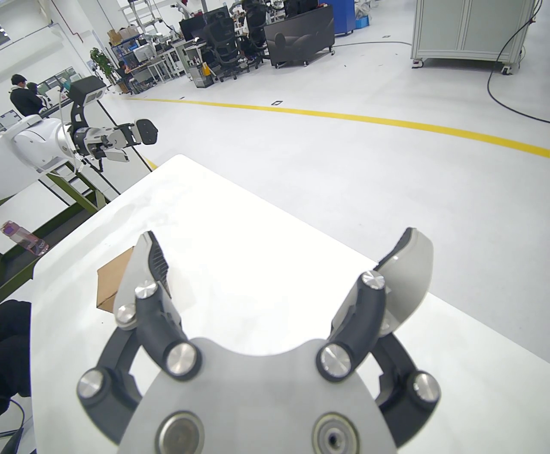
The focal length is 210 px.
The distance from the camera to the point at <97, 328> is 37 cm.
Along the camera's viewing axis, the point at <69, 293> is 44 cm out.
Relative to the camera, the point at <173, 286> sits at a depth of 38 cm.
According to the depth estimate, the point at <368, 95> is 201 cm from the camera.
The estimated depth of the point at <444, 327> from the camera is 23 cm.
